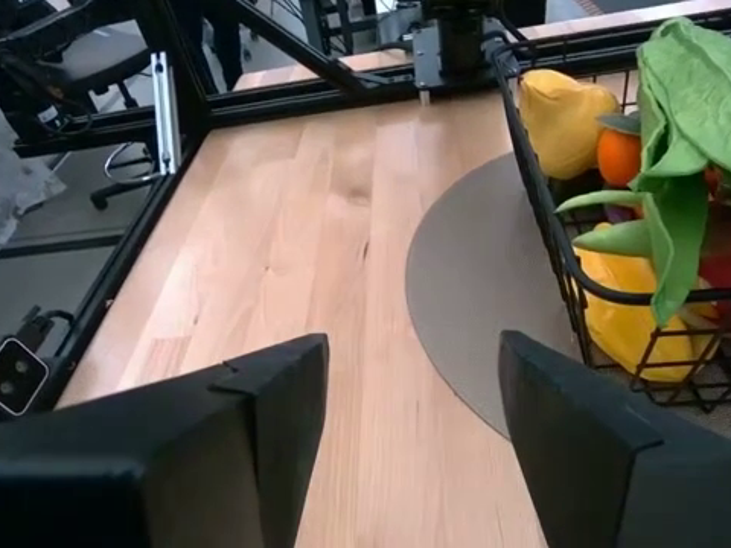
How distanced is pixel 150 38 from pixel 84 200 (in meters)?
2.247

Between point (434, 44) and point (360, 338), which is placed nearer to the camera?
point (360, 338)

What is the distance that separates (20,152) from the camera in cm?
71.9

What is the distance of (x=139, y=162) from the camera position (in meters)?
2.553

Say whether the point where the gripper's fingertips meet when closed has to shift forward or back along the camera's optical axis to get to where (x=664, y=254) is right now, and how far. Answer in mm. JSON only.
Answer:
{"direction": "forward", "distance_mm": 63}

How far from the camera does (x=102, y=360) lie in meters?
0.385

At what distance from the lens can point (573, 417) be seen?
0.072 metres

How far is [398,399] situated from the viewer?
1.031 ft

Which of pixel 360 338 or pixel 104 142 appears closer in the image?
pixel 360 338

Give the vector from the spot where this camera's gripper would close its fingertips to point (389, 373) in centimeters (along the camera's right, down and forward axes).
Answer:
(0.4, 4.8, 22.0)

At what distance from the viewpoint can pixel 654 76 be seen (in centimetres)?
25.3

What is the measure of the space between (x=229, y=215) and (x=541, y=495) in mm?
464

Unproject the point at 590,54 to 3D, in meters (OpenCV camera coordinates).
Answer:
(0.272, -0.267, 0.594)

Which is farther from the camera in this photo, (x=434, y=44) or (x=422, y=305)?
(x=434, y=44)

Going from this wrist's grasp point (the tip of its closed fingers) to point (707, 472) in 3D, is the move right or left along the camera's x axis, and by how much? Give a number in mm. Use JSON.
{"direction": "right", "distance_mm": 21}

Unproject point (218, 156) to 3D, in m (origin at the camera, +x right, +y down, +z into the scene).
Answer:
(-0.181, -0.145, 0.610)

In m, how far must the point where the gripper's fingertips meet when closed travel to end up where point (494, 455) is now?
0.198

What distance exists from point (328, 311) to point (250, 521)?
0.319 metres

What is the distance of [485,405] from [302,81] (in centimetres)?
53.8

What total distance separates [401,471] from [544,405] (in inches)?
8.58

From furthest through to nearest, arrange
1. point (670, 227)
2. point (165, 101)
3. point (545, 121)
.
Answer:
point (165, 101) > point (545, 121) > point (670, 227)

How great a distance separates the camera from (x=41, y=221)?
8.008ft

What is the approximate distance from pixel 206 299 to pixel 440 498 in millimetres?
251

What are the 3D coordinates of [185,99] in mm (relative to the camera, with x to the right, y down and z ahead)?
(-235, -228, 645)

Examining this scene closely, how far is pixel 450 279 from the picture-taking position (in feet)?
1.254

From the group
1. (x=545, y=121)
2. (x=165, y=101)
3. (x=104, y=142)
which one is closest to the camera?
(x=545, y=121)

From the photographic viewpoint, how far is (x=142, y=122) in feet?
2.256
